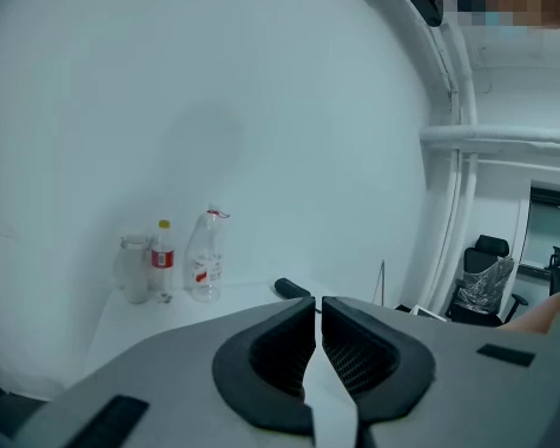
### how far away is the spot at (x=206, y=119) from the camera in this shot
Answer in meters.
0.516 m

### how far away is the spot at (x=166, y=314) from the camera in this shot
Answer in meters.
0.472 m

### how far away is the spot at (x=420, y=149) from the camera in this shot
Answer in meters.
1.341 m

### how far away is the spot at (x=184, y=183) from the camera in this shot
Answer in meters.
0.537 m

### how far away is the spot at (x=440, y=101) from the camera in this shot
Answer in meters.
1.267 m

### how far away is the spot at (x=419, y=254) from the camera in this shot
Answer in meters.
1.659 m

